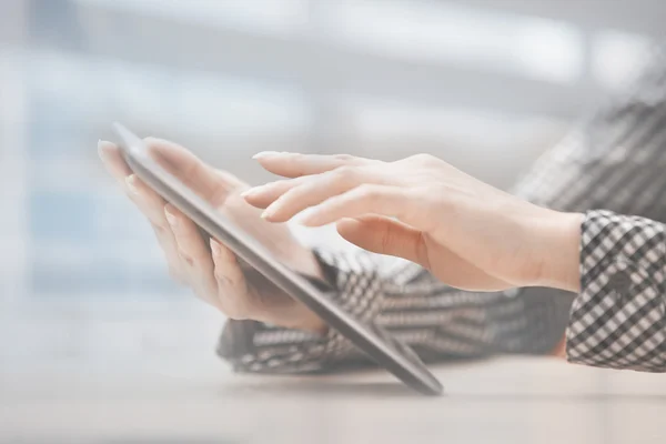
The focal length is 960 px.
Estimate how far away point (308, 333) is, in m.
0.582
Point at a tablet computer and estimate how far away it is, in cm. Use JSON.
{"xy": [275, 270], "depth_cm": 52.7}
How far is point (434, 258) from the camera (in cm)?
55.5
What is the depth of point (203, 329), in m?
0.556
